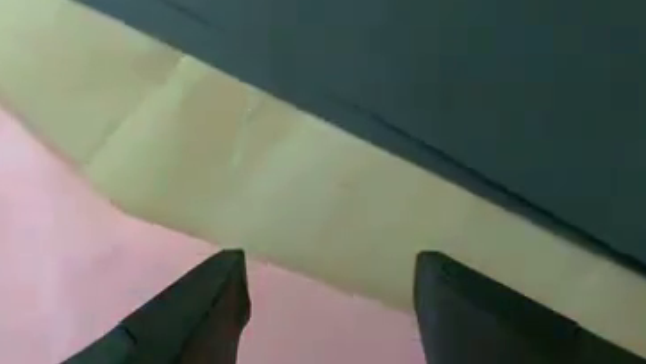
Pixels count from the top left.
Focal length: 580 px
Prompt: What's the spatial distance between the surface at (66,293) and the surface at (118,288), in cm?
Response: 1.6 cm

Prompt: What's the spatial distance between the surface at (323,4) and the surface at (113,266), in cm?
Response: 10.0 cm

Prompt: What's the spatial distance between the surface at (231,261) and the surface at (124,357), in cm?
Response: 3.6 cm

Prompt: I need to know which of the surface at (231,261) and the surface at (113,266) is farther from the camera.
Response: the surface at (113,266)

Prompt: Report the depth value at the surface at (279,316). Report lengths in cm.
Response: 15.5 cm

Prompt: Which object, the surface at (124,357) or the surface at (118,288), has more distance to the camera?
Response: the surface at (118,288)

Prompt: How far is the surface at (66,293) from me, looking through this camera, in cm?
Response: 16.2 cm

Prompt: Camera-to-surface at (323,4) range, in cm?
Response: 17.4 cm

